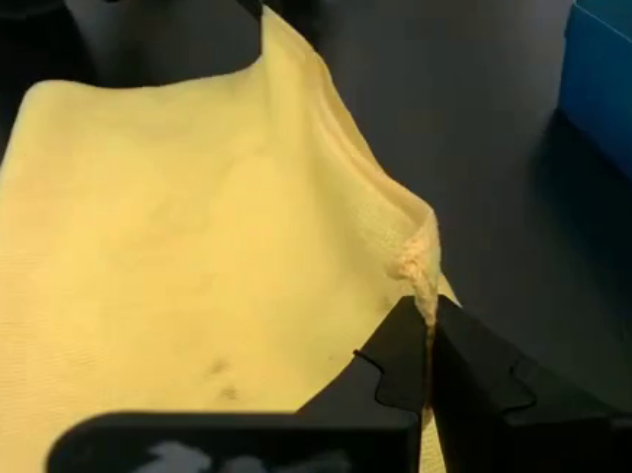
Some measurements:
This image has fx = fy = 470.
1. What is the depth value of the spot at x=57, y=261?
9.0 inches.
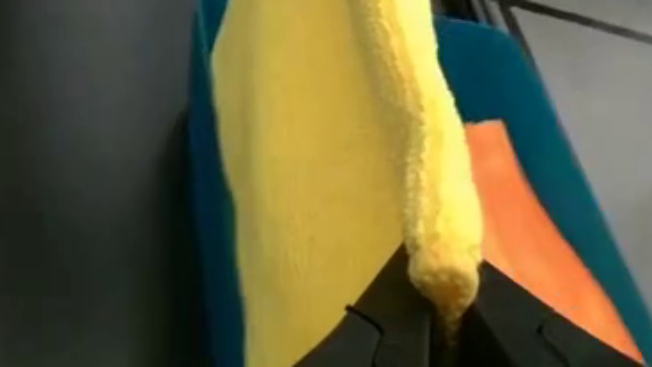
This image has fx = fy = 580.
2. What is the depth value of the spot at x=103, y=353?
8.9 inches.
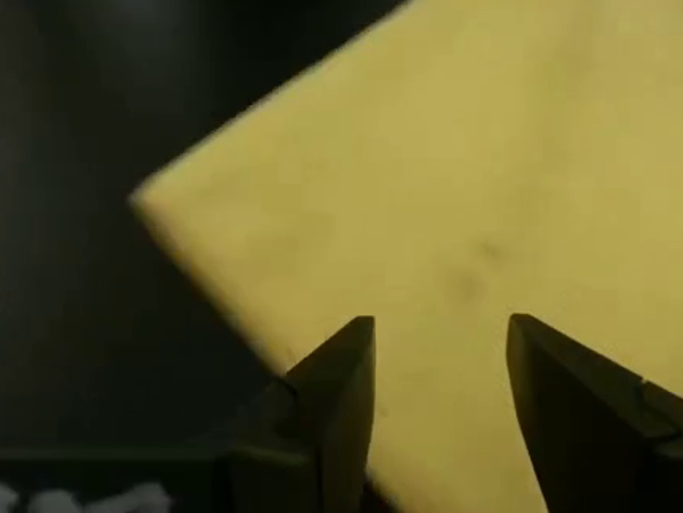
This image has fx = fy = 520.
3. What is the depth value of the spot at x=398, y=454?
5.4 inches.
